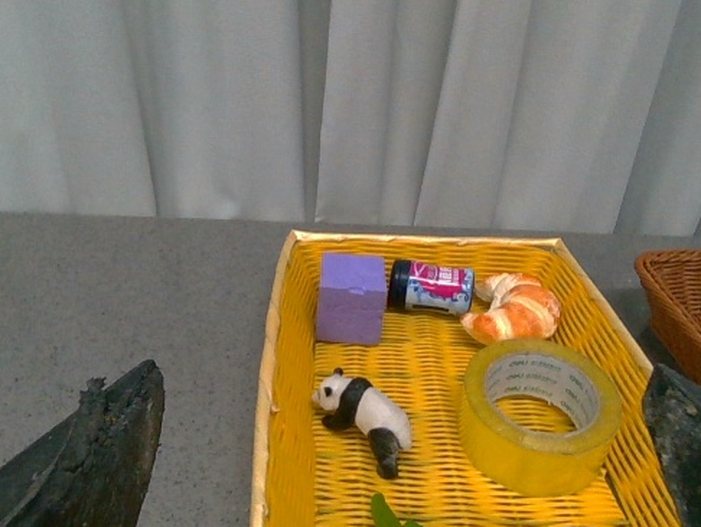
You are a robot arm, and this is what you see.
Prompt: The tape at column 540, row 454 and point column 283, row 351: distance?
Response: ~19.3 cm

Prompt: I'm trying to figure out if the tape at column 540, row 454 or point column 10, row 0 is closer to the camera. Which?
Response: the tape at column 540, row 454

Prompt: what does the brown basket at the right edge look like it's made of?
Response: it looks like it's made of woven wicker or something similar.

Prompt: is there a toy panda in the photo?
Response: yes, there is

Prompt: How much distance separates the camera from point column 646, row 85?
Response: ~66.1 cm

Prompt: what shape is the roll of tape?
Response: it's round like a ring, with a hole in the middle.

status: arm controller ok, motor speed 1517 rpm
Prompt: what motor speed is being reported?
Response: 1517 rpm

